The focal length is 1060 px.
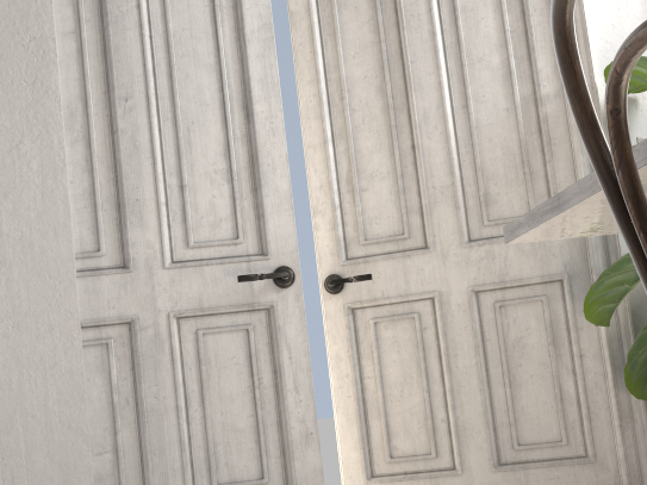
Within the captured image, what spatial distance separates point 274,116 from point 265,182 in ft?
0.83

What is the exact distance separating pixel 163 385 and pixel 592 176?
2.51 metres

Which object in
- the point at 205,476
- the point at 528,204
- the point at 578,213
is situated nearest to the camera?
the point at 578,213

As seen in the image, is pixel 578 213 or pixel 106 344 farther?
pixel 106 344

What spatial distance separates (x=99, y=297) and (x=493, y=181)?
1.55m

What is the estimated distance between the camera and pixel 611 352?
3.86m

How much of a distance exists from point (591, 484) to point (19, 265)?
219 centimetres

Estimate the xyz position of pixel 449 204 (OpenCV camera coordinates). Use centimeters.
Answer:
(49, -15, 409)

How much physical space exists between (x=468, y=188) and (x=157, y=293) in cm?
127

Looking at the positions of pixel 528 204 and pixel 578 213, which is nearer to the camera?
pixel 578 213

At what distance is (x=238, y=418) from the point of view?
3.70 metres

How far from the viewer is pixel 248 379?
12.2ft

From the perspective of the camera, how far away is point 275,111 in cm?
388

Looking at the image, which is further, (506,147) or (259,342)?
(506,147)

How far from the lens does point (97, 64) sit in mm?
3843

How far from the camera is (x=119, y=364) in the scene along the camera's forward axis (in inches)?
145

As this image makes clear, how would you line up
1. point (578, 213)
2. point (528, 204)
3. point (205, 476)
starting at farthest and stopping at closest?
point (528, 204), point (205, 476), point (578, 213)

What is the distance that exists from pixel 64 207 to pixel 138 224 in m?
0.26

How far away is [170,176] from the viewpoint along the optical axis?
150 inches

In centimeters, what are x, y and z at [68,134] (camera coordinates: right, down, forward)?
(-91, -39, 379)

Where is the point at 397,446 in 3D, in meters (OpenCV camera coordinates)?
(0.29, 0.79, 4.06)

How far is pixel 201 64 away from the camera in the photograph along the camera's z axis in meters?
3.90

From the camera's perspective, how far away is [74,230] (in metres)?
3.74
